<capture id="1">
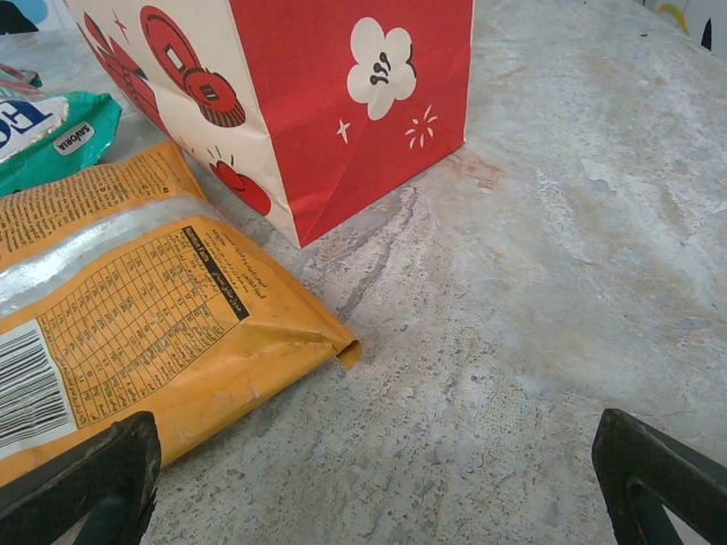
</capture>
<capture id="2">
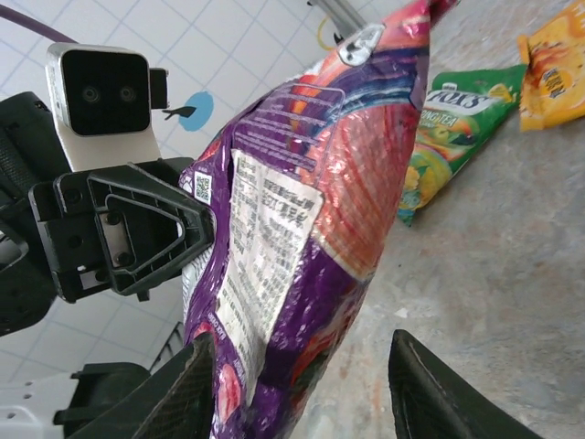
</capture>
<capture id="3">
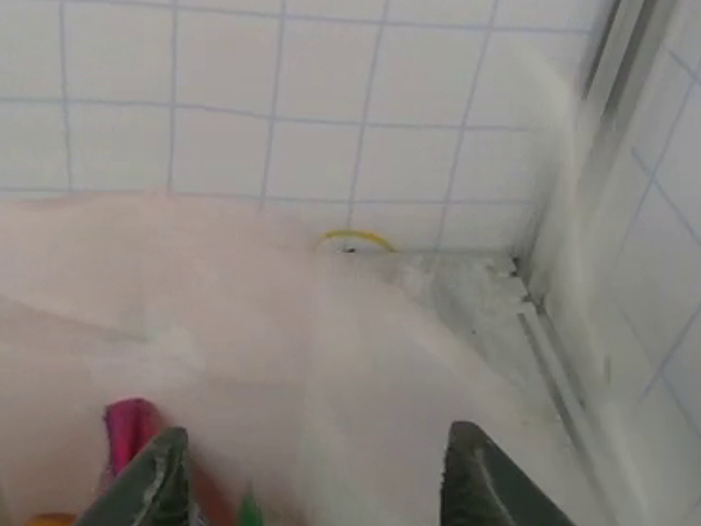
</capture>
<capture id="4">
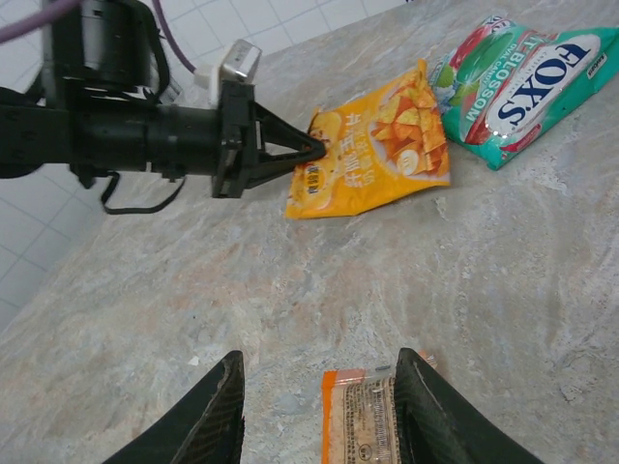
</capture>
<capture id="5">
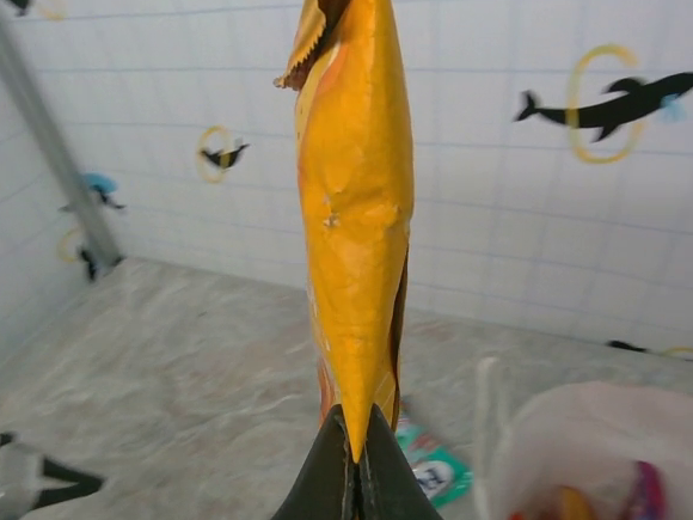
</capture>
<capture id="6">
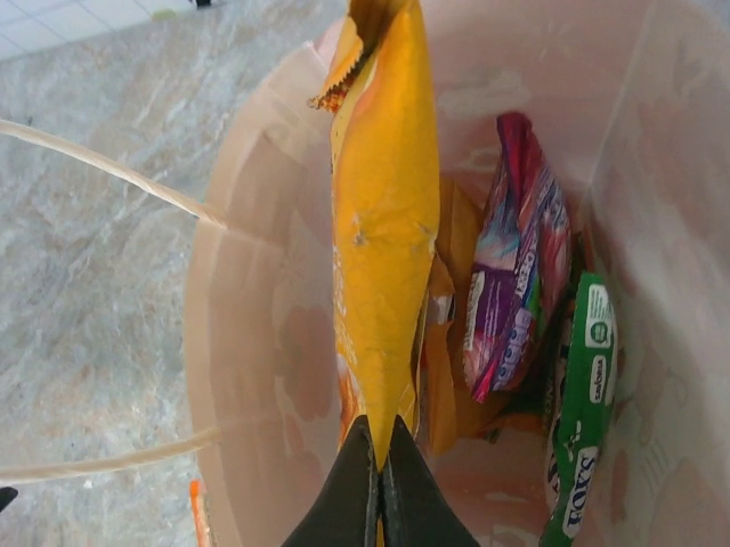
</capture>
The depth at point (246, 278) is 17.7 cm.
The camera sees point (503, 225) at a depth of 20.2 cm.
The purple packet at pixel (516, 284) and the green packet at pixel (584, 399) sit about 6.6 cm from each other.
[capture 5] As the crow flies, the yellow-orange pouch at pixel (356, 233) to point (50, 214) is 96.8 cm.
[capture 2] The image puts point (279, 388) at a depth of 9.5 cm.
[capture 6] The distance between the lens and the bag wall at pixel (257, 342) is 17.9 cm.
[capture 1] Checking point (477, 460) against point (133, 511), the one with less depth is point (133, 511).
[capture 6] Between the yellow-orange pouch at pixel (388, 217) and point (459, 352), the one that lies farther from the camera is point (459, 352).
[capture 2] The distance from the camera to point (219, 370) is 11.1 cm.
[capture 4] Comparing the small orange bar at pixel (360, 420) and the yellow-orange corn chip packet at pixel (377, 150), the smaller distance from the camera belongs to the small orange bar.
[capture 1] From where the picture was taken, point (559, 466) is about 12.3 cm away.
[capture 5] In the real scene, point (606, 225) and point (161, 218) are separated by 73.1 cm, point to point.
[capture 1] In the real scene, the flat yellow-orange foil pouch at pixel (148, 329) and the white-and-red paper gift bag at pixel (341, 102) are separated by 10.2 cm, point to point.
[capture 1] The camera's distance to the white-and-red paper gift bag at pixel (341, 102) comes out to 16.3 cm.
